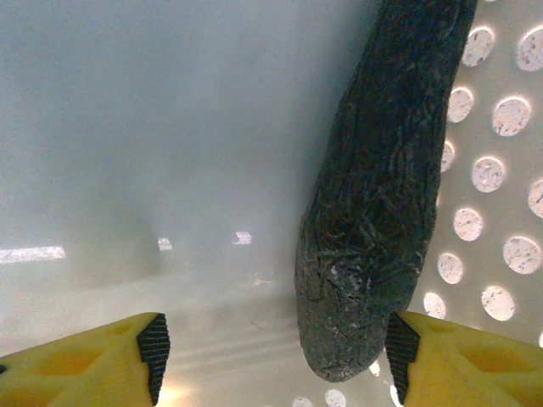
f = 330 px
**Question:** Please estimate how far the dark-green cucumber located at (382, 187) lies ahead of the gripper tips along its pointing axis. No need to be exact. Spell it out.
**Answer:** One centimetre

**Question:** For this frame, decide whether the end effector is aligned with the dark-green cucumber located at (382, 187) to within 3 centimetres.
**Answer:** No

